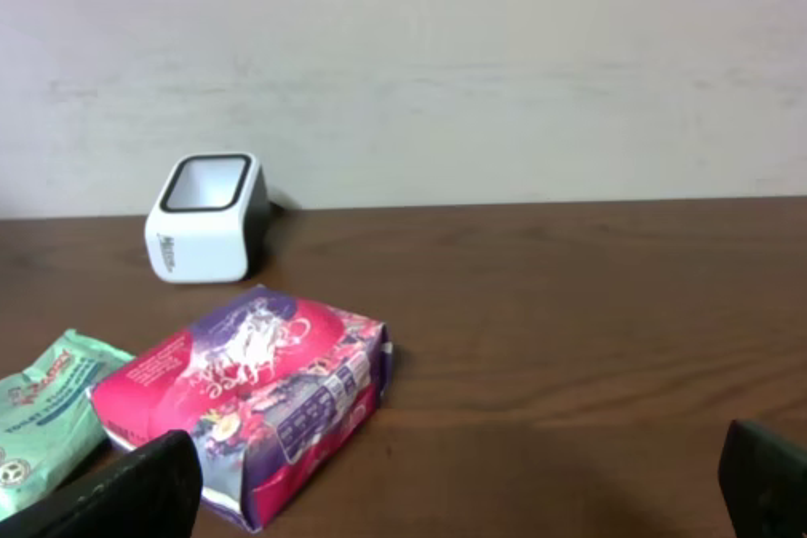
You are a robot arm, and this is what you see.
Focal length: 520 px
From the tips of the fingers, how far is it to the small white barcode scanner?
41.7 centimeters

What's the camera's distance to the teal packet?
27.4 centimeters

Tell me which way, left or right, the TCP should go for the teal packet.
Left

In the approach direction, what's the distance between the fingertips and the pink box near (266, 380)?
16.1 centimeters

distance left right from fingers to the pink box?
10.1 centimeters to the left

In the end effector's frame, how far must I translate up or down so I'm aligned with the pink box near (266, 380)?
9.2 centimeters down

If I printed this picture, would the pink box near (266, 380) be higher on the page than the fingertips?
Yes

